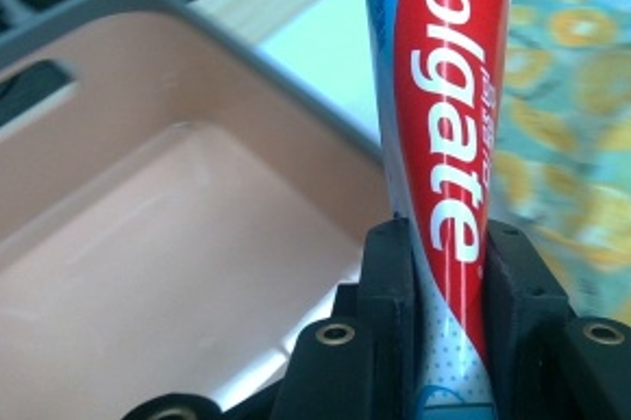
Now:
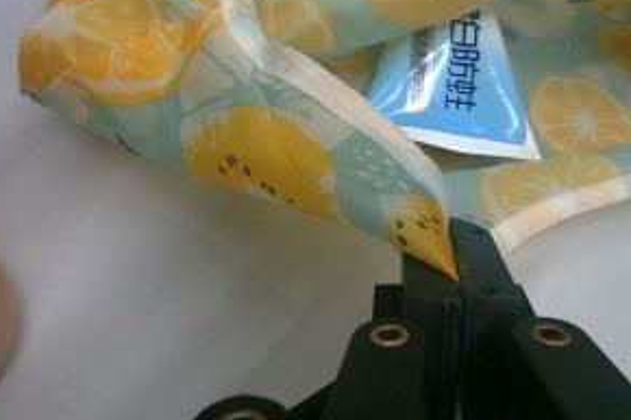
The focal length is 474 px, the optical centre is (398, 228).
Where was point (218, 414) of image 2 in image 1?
on the gripper
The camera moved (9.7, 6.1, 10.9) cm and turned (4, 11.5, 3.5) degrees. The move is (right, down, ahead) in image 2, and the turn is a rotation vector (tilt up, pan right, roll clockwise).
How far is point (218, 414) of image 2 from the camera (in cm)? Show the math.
In image 1: it moves with the camera, so can't triangulate
Depth ≈ 5.8 cm
